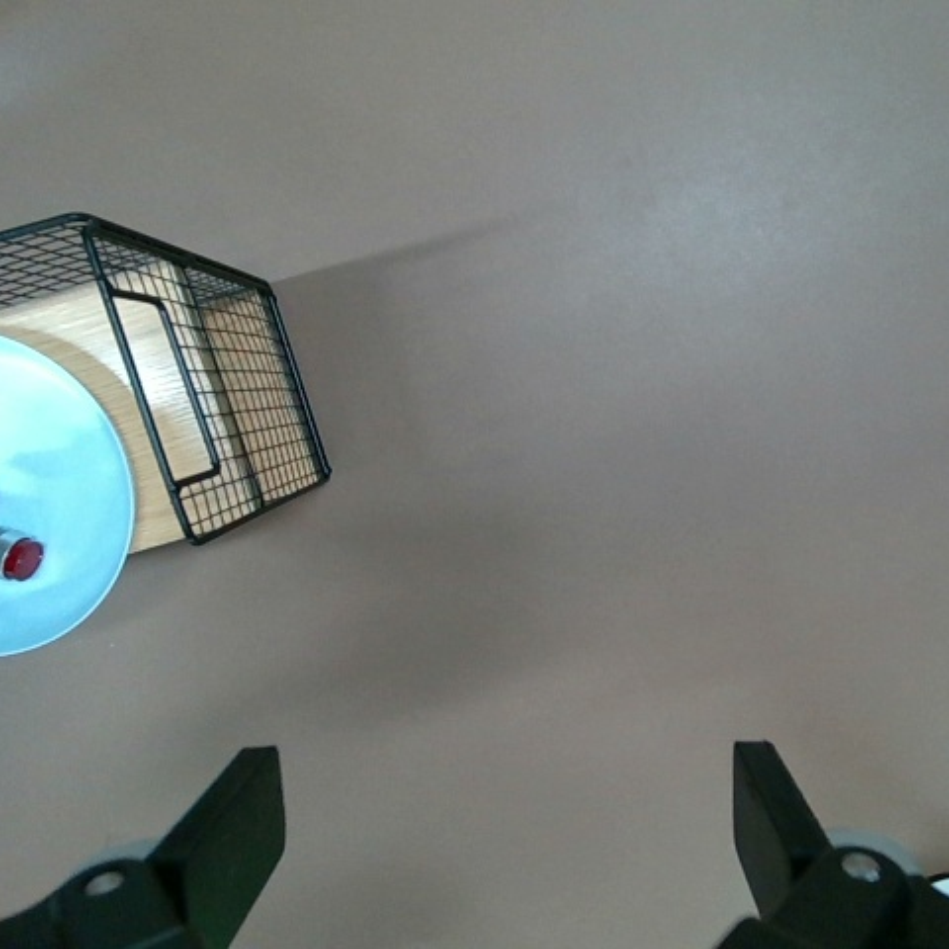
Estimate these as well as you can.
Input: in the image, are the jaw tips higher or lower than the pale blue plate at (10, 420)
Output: lower
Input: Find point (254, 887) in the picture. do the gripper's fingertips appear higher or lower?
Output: higher
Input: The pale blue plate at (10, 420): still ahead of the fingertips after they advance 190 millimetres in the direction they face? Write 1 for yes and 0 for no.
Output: 1
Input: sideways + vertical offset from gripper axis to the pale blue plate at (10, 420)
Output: 290 millimetres left, then 61 millimetres up
